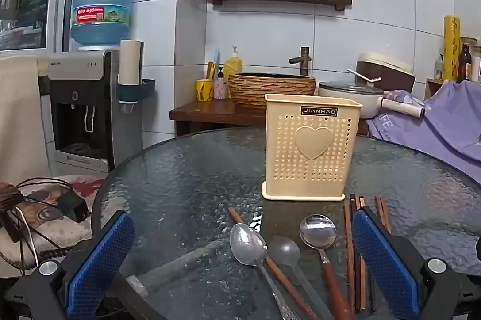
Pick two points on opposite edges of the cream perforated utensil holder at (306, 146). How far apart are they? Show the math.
Physical size ≈ 13.3 cm
Edges: (265, 146), (353, 149)
Apparent size = √((353 - 265)² + (149 - 146)²) = 88 px
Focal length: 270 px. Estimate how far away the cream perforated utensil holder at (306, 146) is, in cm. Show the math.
Depth = focal length × physical size / apparent size = 270 × 13.3 / 88 = 40.8 cm
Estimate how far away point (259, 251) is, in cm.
26.7
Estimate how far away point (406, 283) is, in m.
0.061
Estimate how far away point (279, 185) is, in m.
0.408
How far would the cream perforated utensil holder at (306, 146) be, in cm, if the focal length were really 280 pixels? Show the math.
Depth = focal length × physical size / apparent size = 280 × 13.3 / 88 = 42.3 cm
